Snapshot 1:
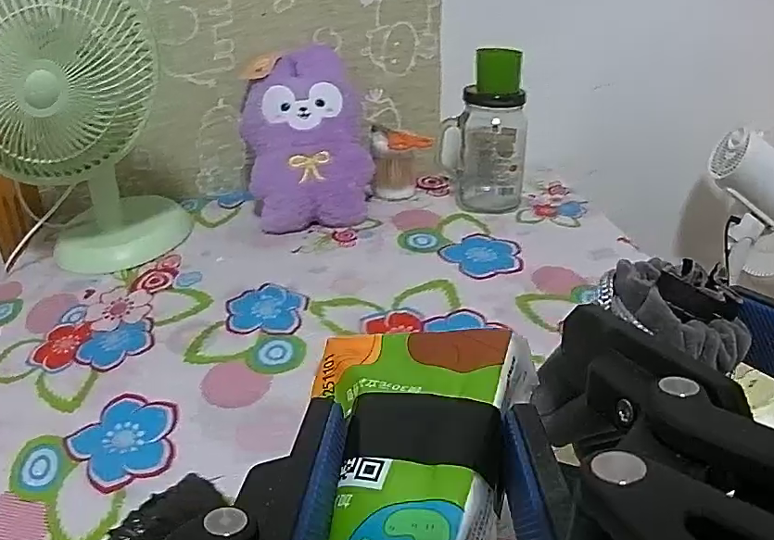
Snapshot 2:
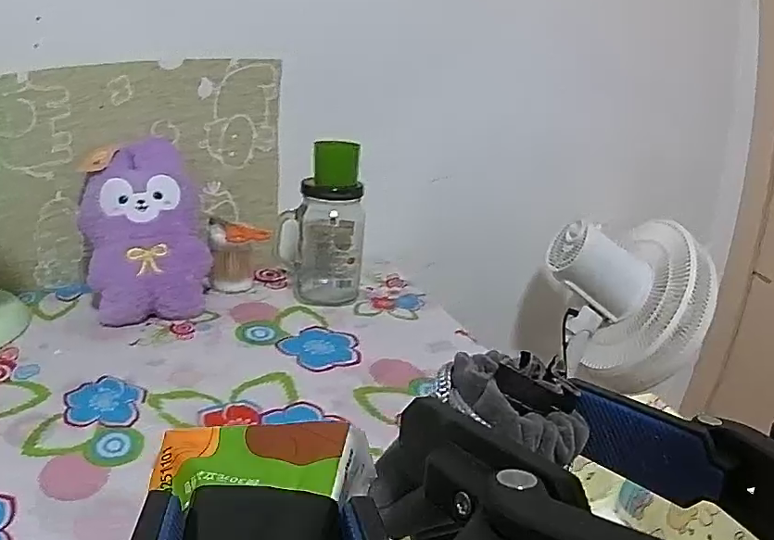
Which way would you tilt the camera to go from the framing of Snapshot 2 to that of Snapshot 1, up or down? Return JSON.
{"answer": "down"}
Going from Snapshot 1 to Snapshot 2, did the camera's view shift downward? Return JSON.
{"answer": "no"}
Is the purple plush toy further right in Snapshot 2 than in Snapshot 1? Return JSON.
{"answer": "no"}
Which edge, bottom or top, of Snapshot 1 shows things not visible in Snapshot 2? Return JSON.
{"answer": "bottom"}
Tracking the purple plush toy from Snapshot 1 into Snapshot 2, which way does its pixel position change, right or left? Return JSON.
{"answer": "left"}
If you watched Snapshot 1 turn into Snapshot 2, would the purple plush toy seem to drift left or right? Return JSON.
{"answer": "left"}
